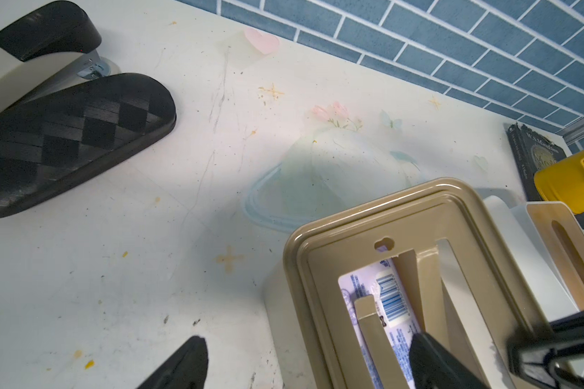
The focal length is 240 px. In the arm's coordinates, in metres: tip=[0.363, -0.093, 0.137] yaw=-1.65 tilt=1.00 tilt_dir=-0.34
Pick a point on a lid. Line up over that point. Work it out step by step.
Lid: at (436, 211)
Spot straight below the gripper: (252, 337)
Gap right in the image ≈ 0.089 m
Gap up in the image ≈ 0.066 m
Image right, in the arm's axes = (cos(yaw), sin(yaw)) = (cos(-1.65), sin(-1.65)) = (-0.079, -0.997)
Image up, in the arm's axes = (-sin(yaw), cos(yaw)) = (0.997, -0.079)
Move = gap right * image right + gap up * image up = 0.089 * (-0.079, -0.997) + 0.066 * (0.997, -0.079) = (0.059, -0.094) m
New position = tip + move = (0.363, -0.093) + (0.059, -0.094) = (0.422, -0.187) m
Length of the move = sqrt(0.059^2 + (-0.094)^2) = 0.111 m
Already lined up (within 0.02 m)? 0.111 >= 0.02, so no
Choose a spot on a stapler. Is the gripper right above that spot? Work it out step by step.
Stapler: at (40, 56)
Spot straight below the gripper: (252, 337)
Gap right in the image ≈ -0.190 m
Gap up in the image ≈ 0.182 m
Image right, in the arm's axes = (cos(yaw), sin(yaw)) = (cos(-1.65), sin(-1.65)) = (-0.079, -0.997)
Image up, in the arm's axes = (-sin(yaw), cos(yaw)) = (0.997, -0.079)
Move = gap right * image right + gap up * image up = -0.190 * (-0.079, -0.997) + 0.182 * (0.997, -0.079) = (0.196, 0.175) m
New position = tip + move = (0.363, -0.093) + (0.196, 0.175) = (0.559, 0.082) m
Length of the move = sqrt(0.196^2 + 0.175^2) = 0.263 m
Lined up (within 0.02 m)? 0.263 >= 0.02, so no
